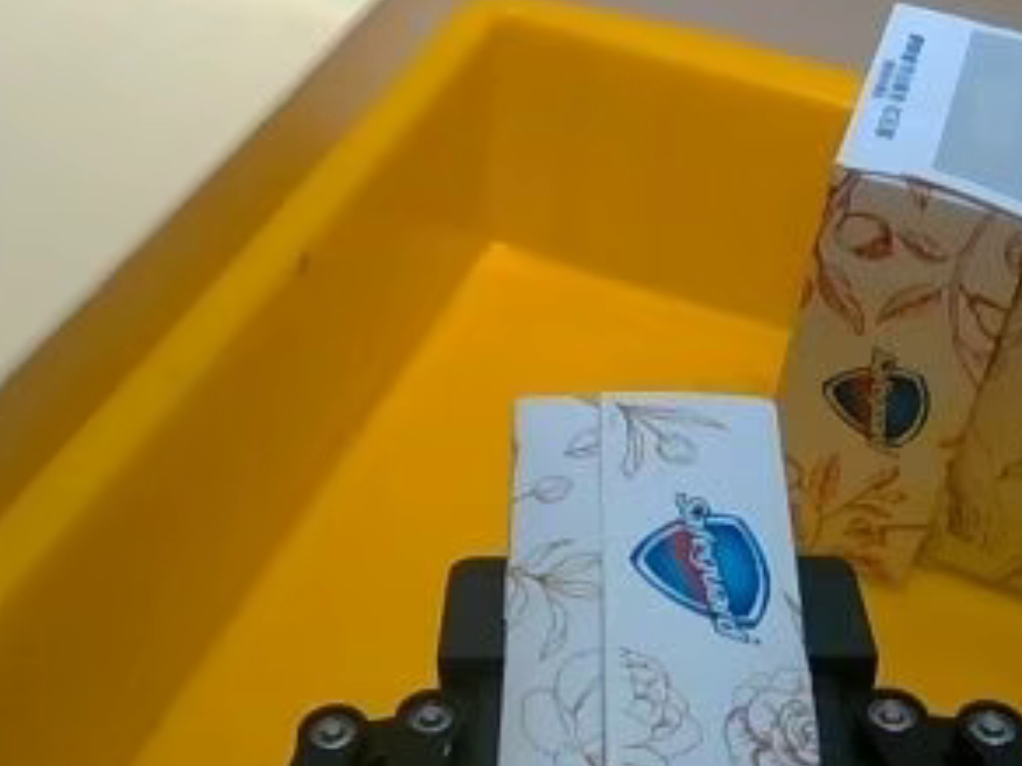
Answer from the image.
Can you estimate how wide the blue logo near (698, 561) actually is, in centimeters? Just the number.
1.5
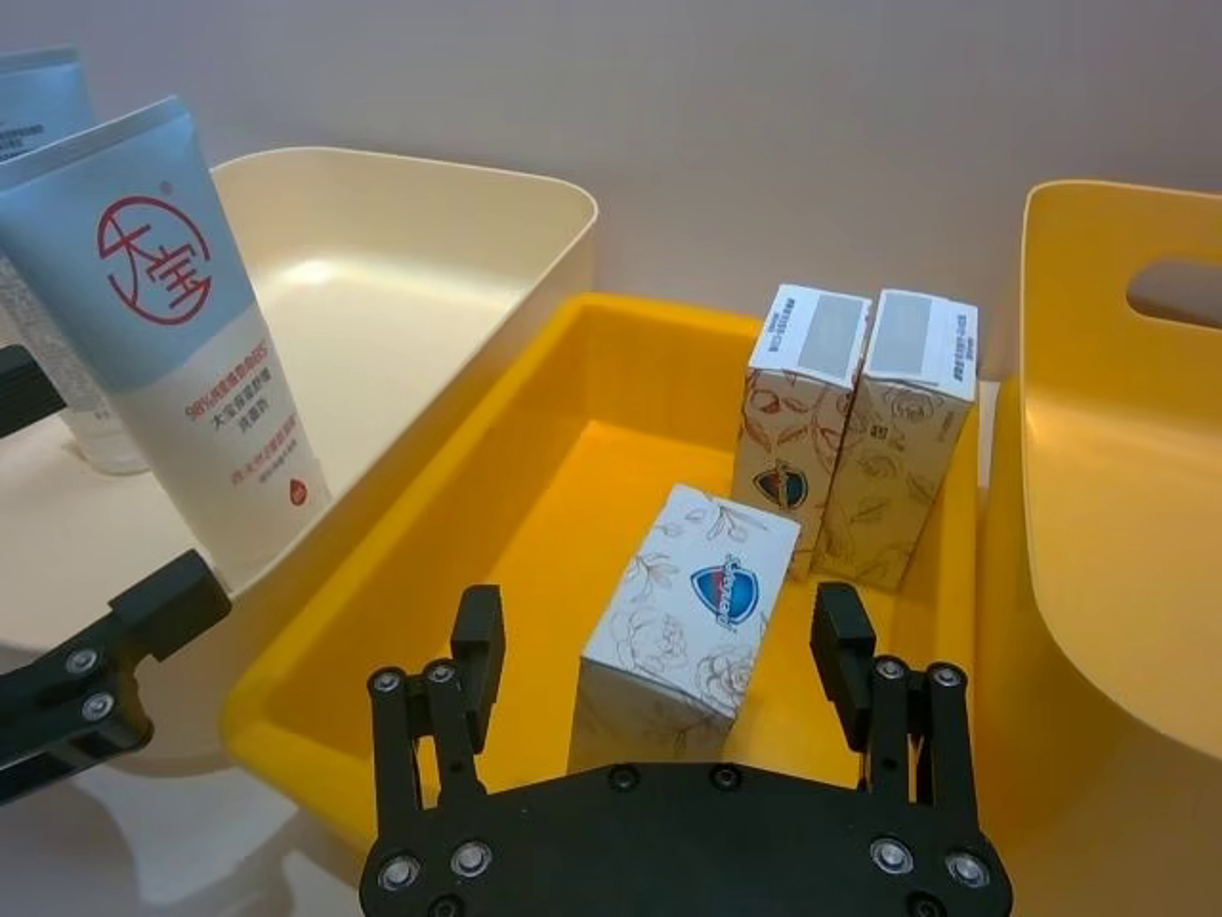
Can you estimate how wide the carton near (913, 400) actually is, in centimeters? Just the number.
3.4
